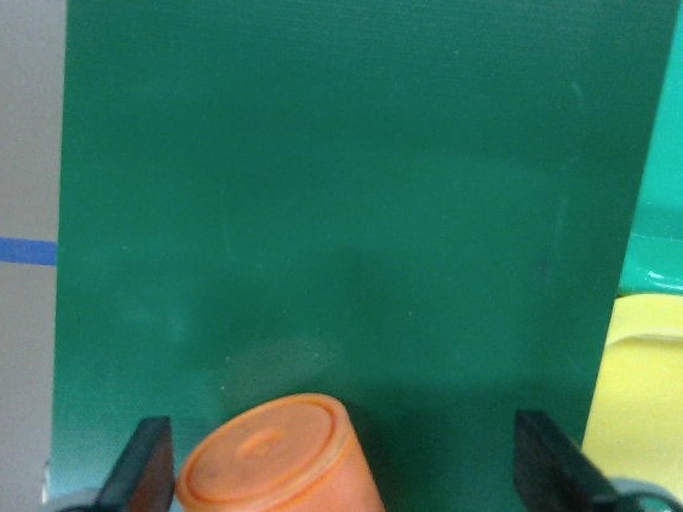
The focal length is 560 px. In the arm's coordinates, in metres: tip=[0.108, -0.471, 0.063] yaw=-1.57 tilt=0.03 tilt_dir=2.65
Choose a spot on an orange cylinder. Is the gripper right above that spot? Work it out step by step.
Orange cylinder: at (288, 456)
Going straight down, the gripper lands at: (339, 426)
Offset right in the image ~ -0.014 m
Offset up in the image ~ 0.009 m (measured parallel to the ground, though from here the point appears below the landing spot)
Image right, in the arm's axes = (cos(yaw), sin(yaw)) = (cos(-1.57), sin(-1.57)) = (0.001, -1.000)
Image up, in the arm's axes = (-sin(yaw), cos(yaw)) = (1.000, 0.001)
Move = offset right * image right + offset up * image up = -0.014 * (0.001, -1.000) + 0.009 * (1.000, 0.001) = (0.009, 0.014) m
Goal = tip + move = (0.108, -0.471) + (0.009, 0.014) = (0.117, -0.457) m
Distance to move = sqrt(0.009**2 + 0.014**2) = 0.017 m
Lined up (within 0.02 m)? 0.017 < 0.02, so yes
